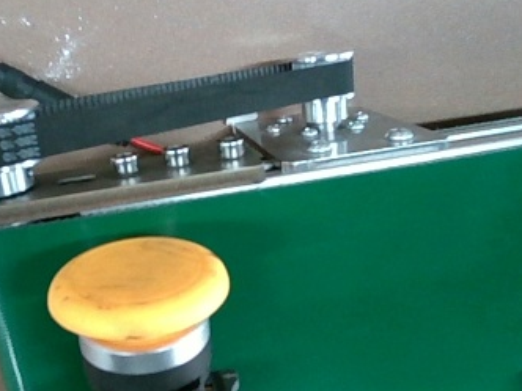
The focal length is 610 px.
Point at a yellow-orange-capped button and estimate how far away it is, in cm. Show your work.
Position in the image: (131, 294)
Endpoints: (49, 294), (227, 294)
Size in pixels = 227 - 49 = 178 px
Actual size ≈ 3.7 cm
Depth = focal length * actual size / size in pixels = 610 * 3.7 / 178 = 12.7 cm
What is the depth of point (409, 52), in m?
0.228
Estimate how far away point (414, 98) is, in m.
0.234
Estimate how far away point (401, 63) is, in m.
0.229
